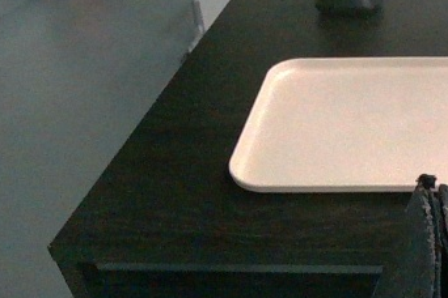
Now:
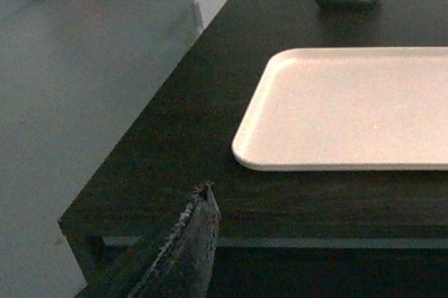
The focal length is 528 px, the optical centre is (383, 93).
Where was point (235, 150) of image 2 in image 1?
[232, 170]
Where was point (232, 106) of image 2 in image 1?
[230, 120]
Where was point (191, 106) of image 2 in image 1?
[188, 120]
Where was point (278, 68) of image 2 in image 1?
[277, 80]
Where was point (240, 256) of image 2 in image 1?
[237, 283]
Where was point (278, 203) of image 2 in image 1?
[277, 227]
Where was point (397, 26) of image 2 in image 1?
[400, 34]
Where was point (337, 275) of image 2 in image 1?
out of view
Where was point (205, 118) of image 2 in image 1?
[202, 133]
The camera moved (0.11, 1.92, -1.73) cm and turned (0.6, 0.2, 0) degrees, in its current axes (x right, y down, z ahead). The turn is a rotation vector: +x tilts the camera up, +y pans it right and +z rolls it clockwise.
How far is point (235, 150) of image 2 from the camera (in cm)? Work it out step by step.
In image 1: (232, 170)
Lens distortion: small
With the camera's turn undone = (232, 170) rotated by (-0.6, -0.2, 0) degrees = (230, 176)
Parallax in y = 176 - 150 = 26 px
Pixels from centre = 176 - 93 = 83 px
Depth = (focal length × move down - pixels from centre × move ahead) / parallax = (528 × 1.92 - 83 × (-1.73)) / 26 = (1013.76 - (-143.59)) / 26 = 1157.35 / 26 = 44.5 cm
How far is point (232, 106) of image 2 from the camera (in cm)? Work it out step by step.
In image 1: (230, 120)
Lens distortion: small
With the camera's turn undone = (230, 120) rotated by (-0.6, -0.2, 0) degrees = (228, 126)
Parallax in y = 126 - 106 = 20 px
Pixels from centre = 126 - 93 = 33 px
Depth = (focal length × move down - pixels from centre × move ahead) / parallax = (528 × 1.92 - 33 × (-1.73)) / 20 = (1013.76 - (-57.09)) / 20 = 1070.85 / 20 = 53.5 cm
